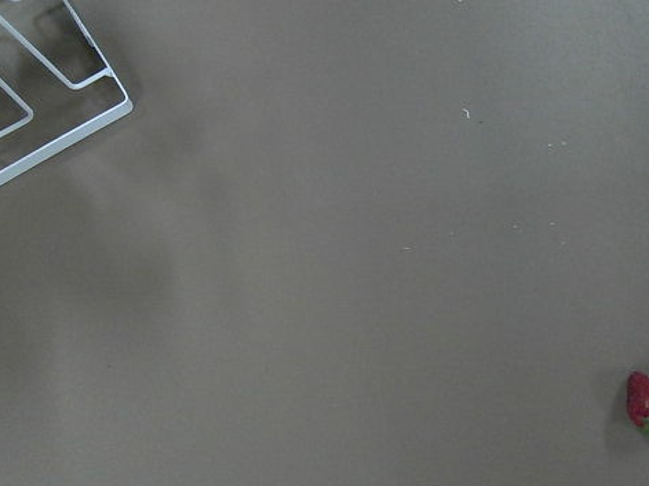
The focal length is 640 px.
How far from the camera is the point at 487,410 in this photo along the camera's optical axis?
0.397 metres

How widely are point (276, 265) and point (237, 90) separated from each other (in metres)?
0.124

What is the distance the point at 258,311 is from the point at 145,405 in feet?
0.288

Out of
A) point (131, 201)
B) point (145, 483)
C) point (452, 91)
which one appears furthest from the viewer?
point (452, 91)

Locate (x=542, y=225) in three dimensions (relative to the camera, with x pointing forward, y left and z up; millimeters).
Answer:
(425, -145, 12)

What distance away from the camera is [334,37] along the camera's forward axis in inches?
17.61

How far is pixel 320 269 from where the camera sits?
0.412 m

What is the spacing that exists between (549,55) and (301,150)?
0.189m

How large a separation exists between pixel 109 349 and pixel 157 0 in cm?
24.0

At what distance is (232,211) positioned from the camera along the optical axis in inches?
16.43

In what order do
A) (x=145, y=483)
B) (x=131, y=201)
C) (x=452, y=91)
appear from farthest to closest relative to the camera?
(x=452, y=91) → (x=131, y=201) → (x=145, y=483)

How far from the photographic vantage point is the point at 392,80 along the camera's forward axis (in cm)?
44.2

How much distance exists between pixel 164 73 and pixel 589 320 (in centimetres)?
32.5

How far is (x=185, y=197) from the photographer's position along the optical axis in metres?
0.418

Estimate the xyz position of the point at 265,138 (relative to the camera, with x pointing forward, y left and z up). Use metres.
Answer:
(0.429, 0.040, 0.070)

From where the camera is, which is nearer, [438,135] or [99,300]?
[99,300]

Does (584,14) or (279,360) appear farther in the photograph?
(584,14)

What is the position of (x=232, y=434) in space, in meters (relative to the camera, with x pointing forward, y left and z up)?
(0.387, 0.056, -0.116)

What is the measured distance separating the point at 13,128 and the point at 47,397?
6.82 inches

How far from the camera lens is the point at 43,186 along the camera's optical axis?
0.415 meters

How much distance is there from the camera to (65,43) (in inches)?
17.11

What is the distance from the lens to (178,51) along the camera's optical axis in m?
0.440
